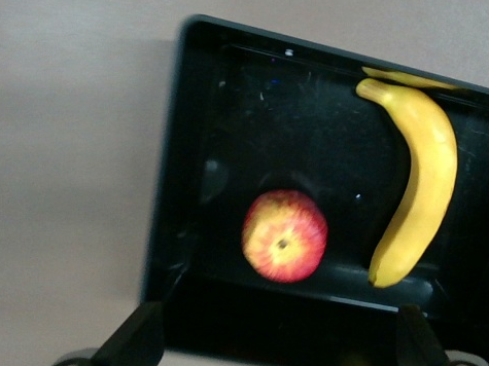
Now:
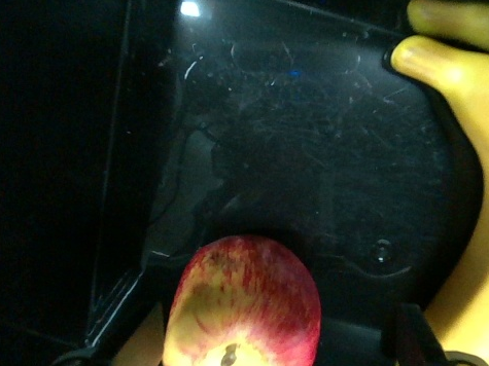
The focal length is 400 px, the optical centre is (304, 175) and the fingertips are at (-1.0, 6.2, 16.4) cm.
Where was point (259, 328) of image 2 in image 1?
[298, 227]
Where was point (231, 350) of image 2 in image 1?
[284, 240]
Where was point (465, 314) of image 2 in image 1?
[403, 225]
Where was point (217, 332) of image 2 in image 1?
[277, 230]
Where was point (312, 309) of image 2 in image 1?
[322, 221]
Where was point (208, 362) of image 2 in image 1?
[272, 247]
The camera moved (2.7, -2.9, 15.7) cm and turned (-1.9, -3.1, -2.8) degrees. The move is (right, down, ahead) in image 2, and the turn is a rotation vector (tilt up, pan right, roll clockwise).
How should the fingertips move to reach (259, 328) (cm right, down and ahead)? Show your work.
Same point in image 1: (298, 227)
Lens distortion: small
Without the rotation = (298, 227) rotated by (1.9, 3.1, 2.8) degrees = (317, 214)
Parallax in y = 214 - 328 = -114 px
Pixels from centre = 214 - 175 = 39 px
Depth = (focal length × move down - pixels from centre × move ahead) / parallax = (400 × (-2.9) - 39 × 15.7) / (-114) = (-1160 - 612.3) / (-114) = -1772.3 / (-114) = 15.5 cm
Right of the camera = (x - centre x) × depth / focal length = (259 - 304) × 15.5 / 400 = -1.7 cm
Down from the camera = (y - centre y) × depth / focal length = (328 - 175) × 15.5 / 400 = 5.9 cm
From the fingertips = (right, down, depth) - fingertips = (-1.7, 5.9, 15.5) - (-1.0, 6.2, 16.4) = (-0.7, -0.3, -0.9) cm
Would closing now pinch that exact spot? yes
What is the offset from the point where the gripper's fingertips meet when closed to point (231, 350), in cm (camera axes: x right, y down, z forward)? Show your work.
Same point in image 1: (284, 240)
Lens distortion: small
Without the rotation = (284, 240) rotated by (1.9, 3.1, 2.8) degrees = (303, 226)
Parallax in y = 226 - 350 = -124 px
Pixels from centre = 226 - 175 = 51 px
Depth = (focal length × move down - pixels from centre × move ahead) / parallax = (400 × (-2.9) - 51 × 15.7) / (-124) = (-1160 - 800.7) / (-124) = -1960.7 / (-124) = 15.8 cm
Right of the camera = (x - centre x) × depth / focal length = (231 - 304) × 15.8 / 400 = -2.9 cm
Down from the camera = (y - centre y) × depth / focal length = (350 - 175) × 15.8 / 400 = 6.9 cm
From the fingertips = (right, down, depth) - fingertips = (-2.9, 6.9, 15.8) - (-1.0, 6.2, 16.4) = (-1.9, 0.7, -0.6) cm
Would closing now pinch that exact spot? yes
